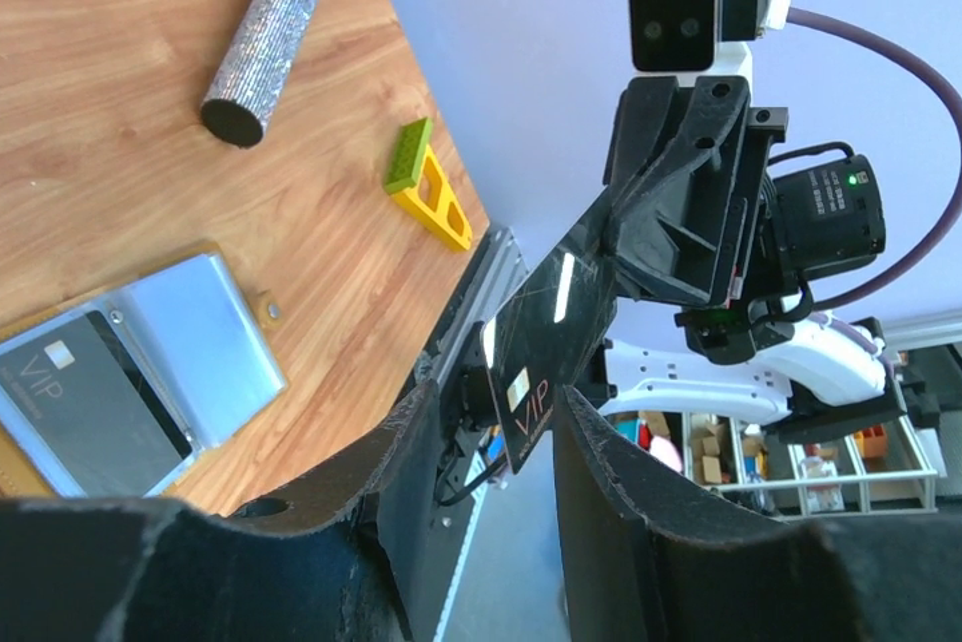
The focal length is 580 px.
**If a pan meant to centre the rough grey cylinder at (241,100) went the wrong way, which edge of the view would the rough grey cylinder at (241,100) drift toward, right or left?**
left

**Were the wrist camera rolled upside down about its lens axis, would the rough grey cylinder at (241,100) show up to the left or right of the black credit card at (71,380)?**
left

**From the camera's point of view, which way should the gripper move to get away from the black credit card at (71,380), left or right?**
right

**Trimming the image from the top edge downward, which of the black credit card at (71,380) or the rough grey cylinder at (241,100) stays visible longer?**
the black credit card

